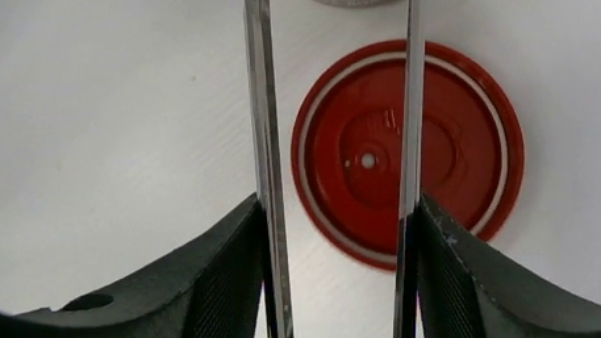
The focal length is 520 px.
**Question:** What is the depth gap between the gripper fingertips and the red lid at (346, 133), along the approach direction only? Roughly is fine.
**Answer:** Counting only the direction the gripper points, the red lid at (346, 133) is ahead of the jaw tips by 9 cm.

